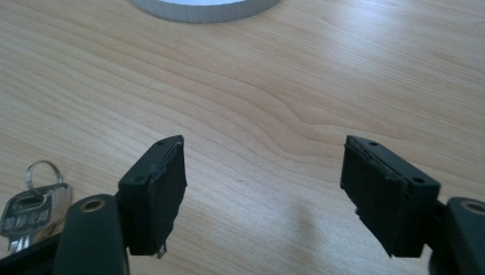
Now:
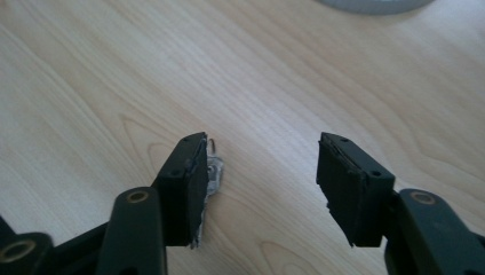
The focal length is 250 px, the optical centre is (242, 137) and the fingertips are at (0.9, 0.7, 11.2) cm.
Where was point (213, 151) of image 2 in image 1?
[58, 179]
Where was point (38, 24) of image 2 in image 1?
out of view
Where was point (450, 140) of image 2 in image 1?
[327, 103]
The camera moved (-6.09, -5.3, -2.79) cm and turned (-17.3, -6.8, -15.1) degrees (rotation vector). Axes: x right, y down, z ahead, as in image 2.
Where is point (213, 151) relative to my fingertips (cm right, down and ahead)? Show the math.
In image 1: (58, 179)
Lens distortion: small
With the camera's turn undone = (58, 179) rotated by (17.3, 6.8, 15.1) degrees = (102, 60)
Disparity in x = 102 - 213 = -111 px
Pixels from centre = 102 - 242 = -140 px
Depth = (focal length * move right - pixels from centre * move ahead) / disparity = (250 * (-6.09) - (-140) * (-2.79)) / (-111) = (-1522.5 - 390.6) / (-111) = -1913.1 / (-111) = 17.2 cm
Right of the camera = (x - centre x) * depth / focal length = (213 - 242) * 17.2 / 250 = -2.0 cm
Down from the camera = (y - centre y) * depth / focal length = (151 - 137) * 17.2 / 250 = 1.0 cm
Offset = (right, down, depth) - fingertips = (-2.0, 1.0, 17.2) - (0.9, 0.7, 11.2) = (-2.9, 0.3, 6.0) cm
Between the fingers? no
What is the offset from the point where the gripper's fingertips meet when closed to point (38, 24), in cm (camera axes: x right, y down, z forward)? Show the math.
In image 1: out of view, so can't triangulate
Depth by eye ≈ 19.4 cm
Right of the camera ≈ -16.0 cm
Down from the camera ≈ -8.8 cm
Offset = (right, down, depth) - fingertips = (-16.0, -8.8, 19.4) - (0.9, 0.7, 11.2) = (-16.9, -9.5, 8.2) cm
Between the fingers? no
